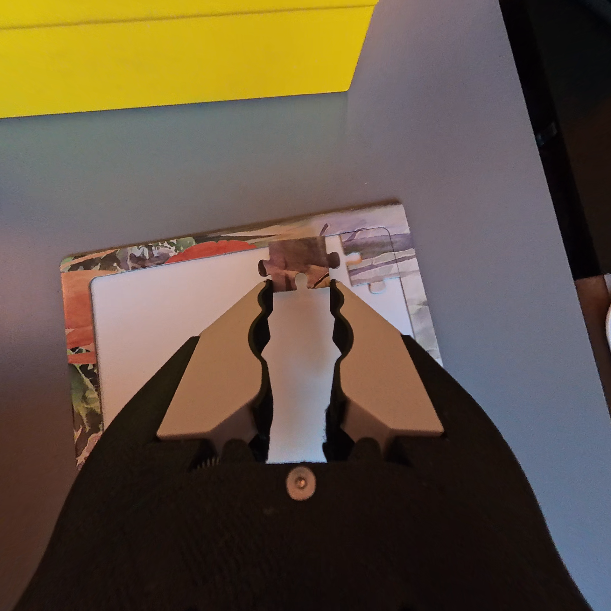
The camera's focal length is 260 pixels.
### Determine whether the surface at 16,445 is located at a distance greater than 300 mm from the camera. Yes or no?
No

### Range to the puzzle tray at pixel 79,307? (in millimeters)
The puzzle tray at pixel 79,307 appears at a camera distance of 154 mm.

### Say how far the puzzle tray at pixel 79,307 is from the surface at 201,178. (in millimeters)
The estimated distance from the surface at 201,178 to the puzzle tray at pixel 79,307 is 108 mm.

### What distance separates the surface at 424,609 from the camera? (in millimeters)
In this image, the depth of the surface at 424,609 is roughly 37 mm.

### Distance of the surface at 143,369 from the lens? (in millimeters)
From the viewpoint of this photo, the surface at 143,369 is 150 mm away.

### Guess how far the surface at 201,178 is from the lens. (in millimeters)
The surface at 201,178 lies at roughly 166 mm from the camera.

### Tell me how far into the scene the surface at 500,411 sits, measured from the camera. (in millimeters)
The range from the camera to the surface at 500,411 is 153 mm.

### Give an estimate of the distance between the surface at 424,609 and the surface at 36,194. (in millimeters)
distance from the surface at 424,609 to the surface at 36,194 is roughly 250 mm

